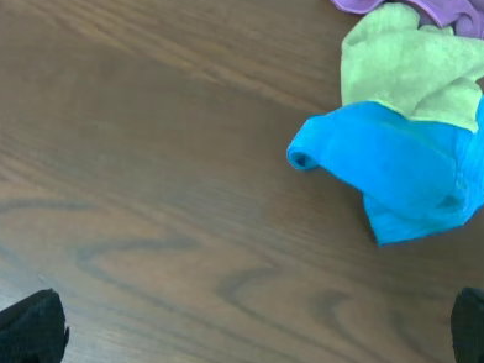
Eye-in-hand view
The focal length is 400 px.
How far must I push the gripper forward so the fingertips line up with the cloth @ (419, 166) in cm? Answer in JSON.
Answer:
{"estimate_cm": 31.1}
So is the cloth @ (419, 166) left of the fingers, or right of them? Answer in JSON.
Answer:
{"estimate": "right"}
